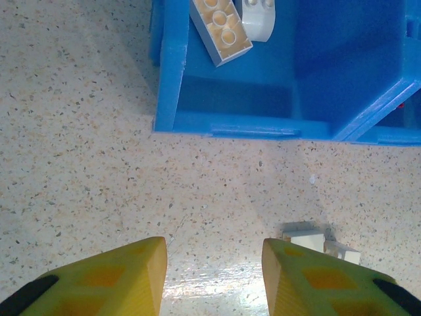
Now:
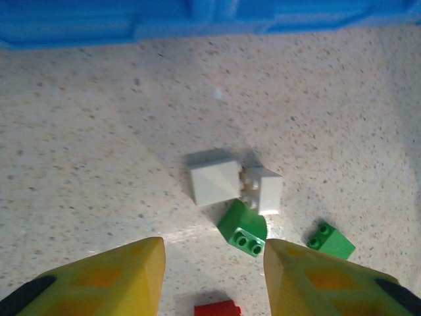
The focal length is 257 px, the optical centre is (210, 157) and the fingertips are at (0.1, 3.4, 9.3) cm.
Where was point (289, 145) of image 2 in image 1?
[356, 225]
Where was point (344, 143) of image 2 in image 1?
[396, 229]
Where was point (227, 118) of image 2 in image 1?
[316, 198]
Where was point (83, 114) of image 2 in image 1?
[219, 182]
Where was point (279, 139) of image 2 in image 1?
[349, 219]
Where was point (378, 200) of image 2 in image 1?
out of view
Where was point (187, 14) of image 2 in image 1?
[328, 134]
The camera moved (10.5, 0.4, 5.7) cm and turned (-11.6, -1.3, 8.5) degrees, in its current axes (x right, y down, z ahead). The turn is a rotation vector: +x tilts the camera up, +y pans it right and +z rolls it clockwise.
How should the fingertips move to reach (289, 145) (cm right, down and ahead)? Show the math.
In image 1: (356, 225)
Lens distortion: small
With the camera's turn undone = (356, 225) rotated by (11.6, 1.3, -8.5) degrees = (365, 150)
Shift in x = 365 - 289 = 76 px
Pixels from centre = 365 - 210 = 155 px
Depth = (focal length * move right - pixels from centre * move ahead) / shift = (257 * 10.5 - 155 * 5.7) / 76 = (2698.5 - 883.5) / 76 = 1815 / 76 = 23.9 cm
Right of the camera = (x - centre x) * depth / focal length = (289 - 210) * 23.9 / 257 = 7.3 cm
Down from the camera = (y - centre y) * depth / focal length = (145 - 157) * 23.9 / 257 = -1.1 cm
Offset = (right, down, depth) - fingertips = (7.3, -1.1, 23.9) - (0.1, 3.4, 9.3) = (7.2, -4.5, 14.6) cm
Between the fingers? no
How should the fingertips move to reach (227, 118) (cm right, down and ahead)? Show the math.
In image 1: (316, 198)
Lens distortion: small
With the camera's turn undone = (316, 198) rotated by (11.6, 1.3, -8.5) degrees = (323, 129)
Shift in x = 323 - 227 = 96 px
Pixels from centre = 323 - 210 = 113 px
Depth = (focal length * move right - pixels from centre * move ahead) / shift = (257 * 10.5 - 113 * 5.7) / 96 = (2698.5 - 644.1) / 96 = 2054.4 / 96 = 21.4 cm
Right of the camera = (x - centre x) * depth / focal length = (227 - 210) * 21.4 / 257 = 1.4 cm
Down from the camera = (y - centre y) * depth / focal length = (118 - 157) * 21.4 / 257 = -3.2 cm
Offset = (right, down, depth) - fingertips = (1.4, -3.2, 21.4) - (0.1, 3.4, 9.3) = (1.3, -6.6, 12.1) cm
Between the fingers? no
